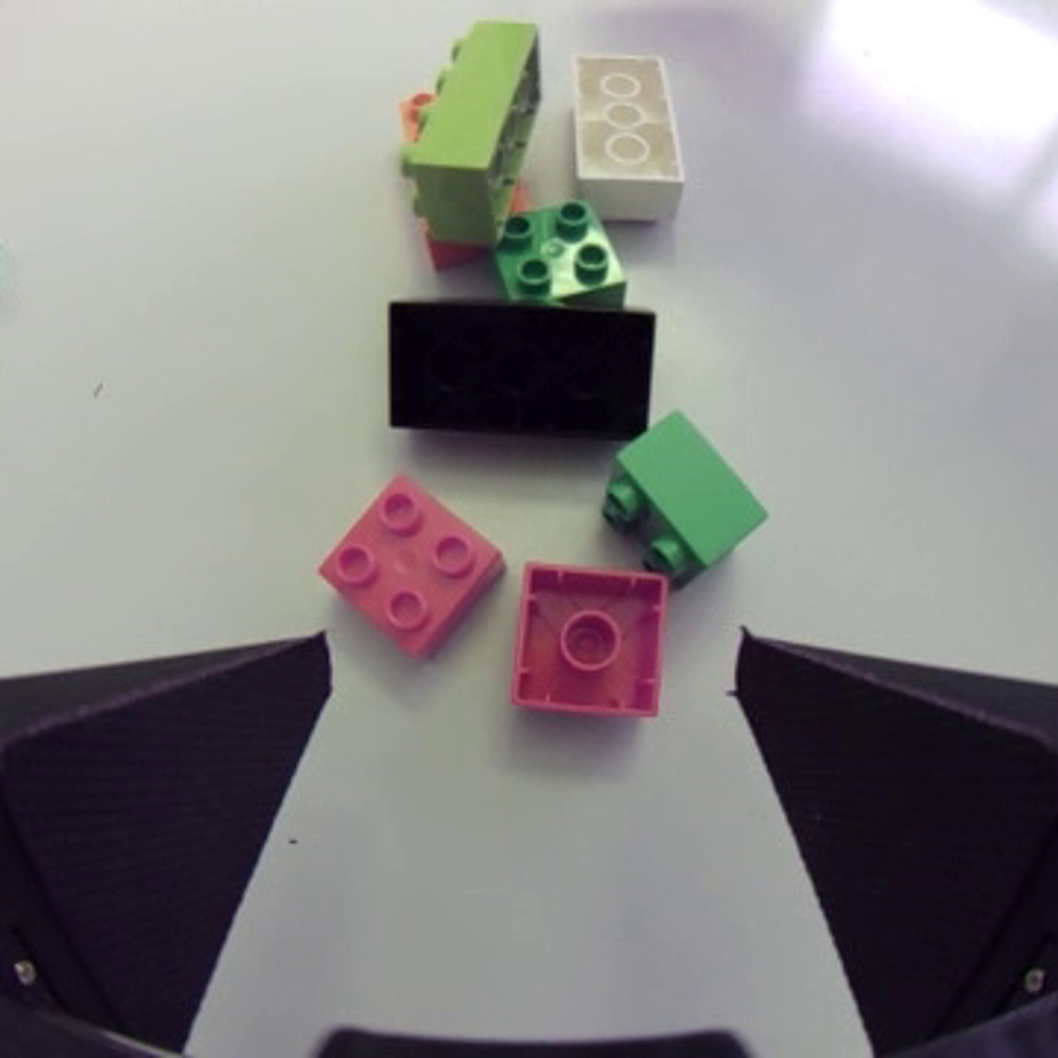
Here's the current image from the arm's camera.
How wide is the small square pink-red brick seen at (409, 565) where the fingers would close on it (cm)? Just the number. 3.4
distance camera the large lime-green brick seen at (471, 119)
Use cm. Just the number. 14.6
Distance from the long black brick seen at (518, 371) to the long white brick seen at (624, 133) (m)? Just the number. 0.090
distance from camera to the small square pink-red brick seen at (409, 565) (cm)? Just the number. 15.0
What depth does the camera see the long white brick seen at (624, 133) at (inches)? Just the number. 7.3
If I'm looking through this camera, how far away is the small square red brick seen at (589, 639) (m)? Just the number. 0.144
